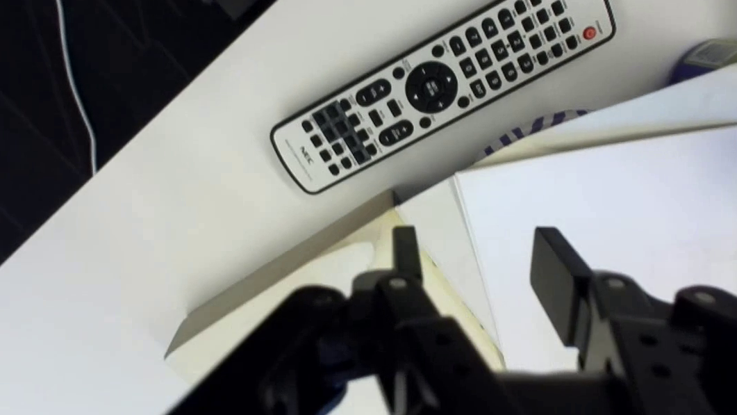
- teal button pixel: Can't see any teal button.
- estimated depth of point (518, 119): 12.5 in.
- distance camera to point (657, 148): 9.9 in.
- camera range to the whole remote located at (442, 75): 11.8 in.
